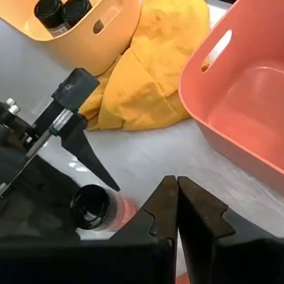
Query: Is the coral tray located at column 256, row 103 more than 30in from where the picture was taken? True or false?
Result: false
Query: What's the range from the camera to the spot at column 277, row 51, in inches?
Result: 13in
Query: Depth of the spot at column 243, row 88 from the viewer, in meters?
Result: 0.36m
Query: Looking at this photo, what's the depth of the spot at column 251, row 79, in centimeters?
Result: 36cm
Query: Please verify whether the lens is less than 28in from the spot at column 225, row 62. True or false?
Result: true
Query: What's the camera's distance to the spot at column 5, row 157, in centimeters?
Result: 15cm
